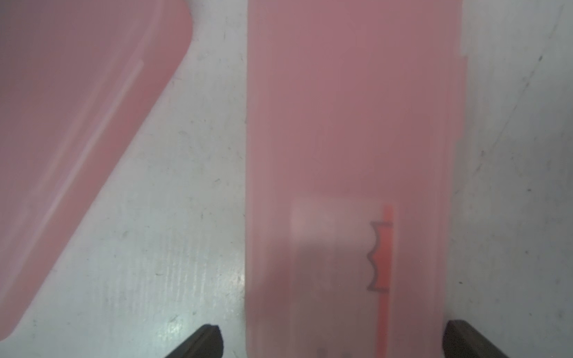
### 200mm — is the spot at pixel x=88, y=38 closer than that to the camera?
yes

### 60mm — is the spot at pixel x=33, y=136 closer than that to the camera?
no

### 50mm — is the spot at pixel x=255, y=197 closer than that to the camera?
no

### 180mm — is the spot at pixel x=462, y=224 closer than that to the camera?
yes

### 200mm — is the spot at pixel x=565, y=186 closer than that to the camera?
yes

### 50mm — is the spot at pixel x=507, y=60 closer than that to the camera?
no

